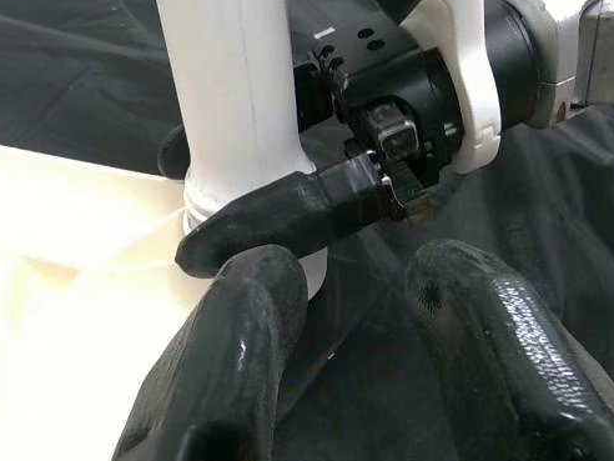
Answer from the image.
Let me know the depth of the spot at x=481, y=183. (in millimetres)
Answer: Approximately 267 millimetres
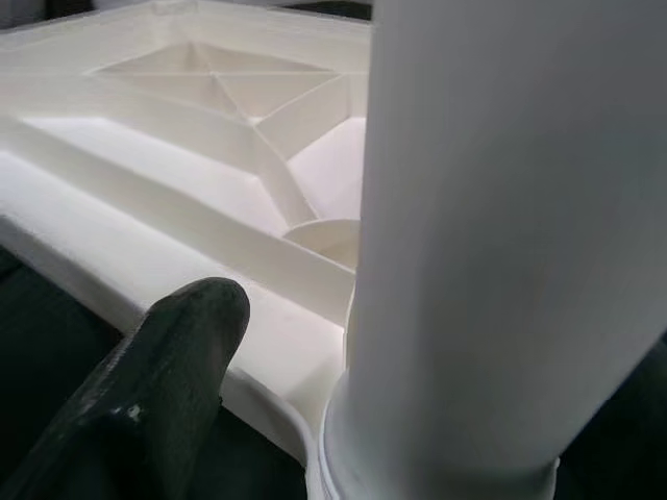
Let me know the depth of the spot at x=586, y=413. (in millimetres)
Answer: Approximately 65 millimetres
